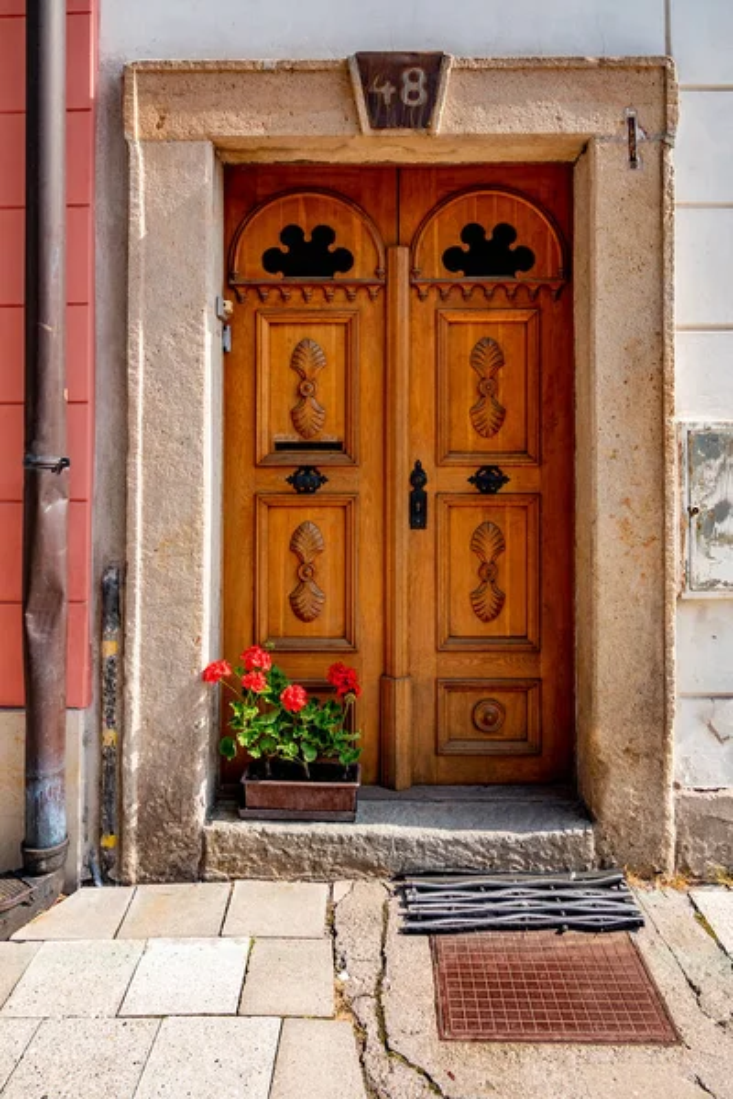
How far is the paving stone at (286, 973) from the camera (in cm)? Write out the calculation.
Edges: (244, 980), (334, 980)
True size ~ 28.3 cm
Apparent size = 334 - 244 = 90 px
Focal length ~ 880 px
Distance = focal length * true size / apparent size = 880 * 28.3 / 90 = 276.7 cm
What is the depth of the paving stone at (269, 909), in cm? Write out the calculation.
Edges: (227, 909), (326, 911)
True size ~ 36.2 cm
Apparent size = sqrt((326 - 227)**2 + (911 - 909)**2) = 99 px
Distance = focal length * true size / apparent size = 880 * 36.2 / 99 = 321.8 cm
